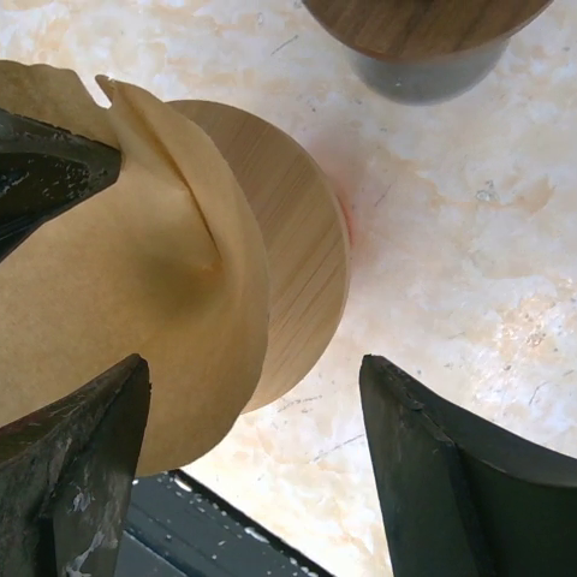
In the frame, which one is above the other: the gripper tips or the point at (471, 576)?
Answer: the gripper tips
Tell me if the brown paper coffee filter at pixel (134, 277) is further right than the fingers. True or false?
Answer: false
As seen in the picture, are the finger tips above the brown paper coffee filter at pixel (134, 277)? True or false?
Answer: false
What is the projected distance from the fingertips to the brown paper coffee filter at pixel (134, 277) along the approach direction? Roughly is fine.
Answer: about 4 centimetres
